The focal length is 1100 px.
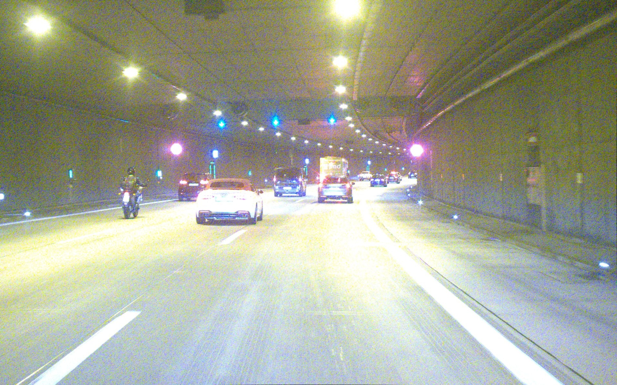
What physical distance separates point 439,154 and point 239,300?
4773cm

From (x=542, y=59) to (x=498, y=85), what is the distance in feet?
22.1

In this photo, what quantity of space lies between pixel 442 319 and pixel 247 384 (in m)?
4.16

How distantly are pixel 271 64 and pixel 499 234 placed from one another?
37.5 ft

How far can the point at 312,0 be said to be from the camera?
22.7 metres

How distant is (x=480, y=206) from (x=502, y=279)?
77.4 feet

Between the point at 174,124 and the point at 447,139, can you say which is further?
the point at 174,124

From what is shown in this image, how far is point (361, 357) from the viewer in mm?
9271

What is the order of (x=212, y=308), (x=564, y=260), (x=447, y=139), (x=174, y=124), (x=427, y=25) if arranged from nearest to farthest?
(x=212, y=308), (x=564, y=260), (x=427, y=25), (x=447, y=139), (x=174, y=124)

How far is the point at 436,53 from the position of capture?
3387 cm

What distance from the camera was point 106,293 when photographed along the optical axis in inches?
547

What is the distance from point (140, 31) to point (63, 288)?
1322 cm

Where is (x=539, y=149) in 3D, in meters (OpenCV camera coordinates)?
(5.78, -0.96, 27.32)

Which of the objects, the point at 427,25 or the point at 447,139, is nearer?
the point at 427,25

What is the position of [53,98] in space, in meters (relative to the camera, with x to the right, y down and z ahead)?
(-9.85, -3.49, 42.89)

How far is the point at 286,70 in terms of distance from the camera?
38267 mm

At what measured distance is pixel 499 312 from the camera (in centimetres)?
1241

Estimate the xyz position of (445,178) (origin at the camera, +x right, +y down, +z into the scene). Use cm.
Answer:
(697, -50, 5522)

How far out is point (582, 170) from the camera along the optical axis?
22621mm

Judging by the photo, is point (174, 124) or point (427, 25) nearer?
point (427, 25)

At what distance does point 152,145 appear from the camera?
204ft

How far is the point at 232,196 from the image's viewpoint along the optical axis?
104 ft

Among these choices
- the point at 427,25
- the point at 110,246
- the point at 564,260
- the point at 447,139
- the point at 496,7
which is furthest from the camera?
the point at 447,139
